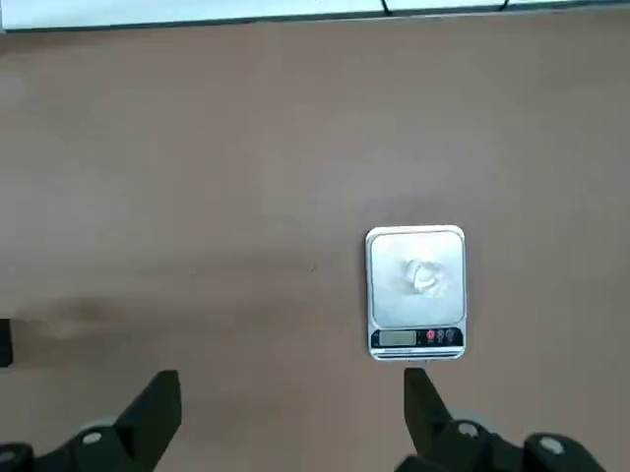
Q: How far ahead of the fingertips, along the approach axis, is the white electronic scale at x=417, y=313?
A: around 39.8 centimetres
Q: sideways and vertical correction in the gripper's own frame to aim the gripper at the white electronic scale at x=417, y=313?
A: right 15.7 centimetres and down 10.4 centimetres
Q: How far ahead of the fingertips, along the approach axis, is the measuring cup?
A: around 39.7 centimetres
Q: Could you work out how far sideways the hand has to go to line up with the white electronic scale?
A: right 15.7 centimetres
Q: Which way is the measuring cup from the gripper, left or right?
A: right
